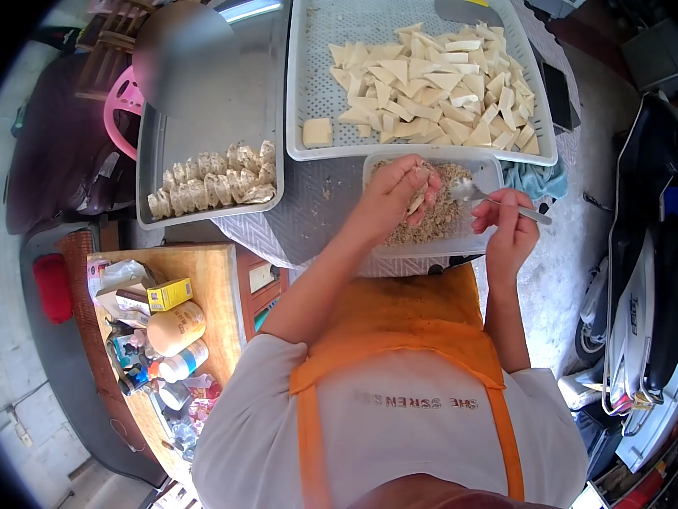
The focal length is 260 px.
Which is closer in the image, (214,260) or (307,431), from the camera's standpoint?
(307,431)

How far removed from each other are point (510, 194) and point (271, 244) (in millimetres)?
368

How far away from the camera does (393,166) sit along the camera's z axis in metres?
0.27

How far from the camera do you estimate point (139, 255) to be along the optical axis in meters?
0.62

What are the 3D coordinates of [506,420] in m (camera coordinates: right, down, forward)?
(0.146, 0.146, 0.159)

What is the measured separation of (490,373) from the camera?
213 millimetres

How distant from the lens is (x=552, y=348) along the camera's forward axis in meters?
1.03

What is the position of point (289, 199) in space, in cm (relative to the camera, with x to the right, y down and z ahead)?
(-8.4, -9.2, 42.5)

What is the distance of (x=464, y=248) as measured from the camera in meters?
0.41

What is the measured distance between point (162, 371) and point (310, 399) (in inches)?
20.68

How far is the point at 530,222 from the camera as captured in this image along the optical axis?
0.23 meters

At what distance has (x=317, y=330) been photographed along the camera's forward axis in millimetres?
336

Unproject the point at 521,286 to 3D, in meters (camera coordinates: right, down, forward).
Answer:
(0.883, 0.147, 1.029)

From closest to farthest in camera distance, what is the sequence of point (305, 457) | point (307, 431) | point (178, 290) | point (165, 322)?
point (305, 457) < point (307, 431) < point (165, 322) < point (178, 290)

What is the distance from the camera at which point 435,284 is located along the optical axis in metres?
0.45

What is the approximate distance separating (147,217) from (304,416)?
1.585 ft

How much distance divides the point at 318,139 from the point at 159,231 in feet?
4.36

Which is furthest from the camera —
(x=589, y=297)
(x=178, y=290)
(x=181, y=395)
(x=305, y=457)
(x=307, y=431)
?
(x=589, y=297)

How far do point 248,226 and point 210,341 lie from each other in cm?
40.4

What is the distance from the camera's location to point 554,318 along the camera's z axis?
1.02 m

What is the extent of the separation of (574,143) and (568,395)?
136.8cm

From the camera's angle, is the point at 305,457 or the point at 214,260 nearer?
the point at 305,457

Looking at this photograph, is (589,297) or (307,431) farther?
(589,297)
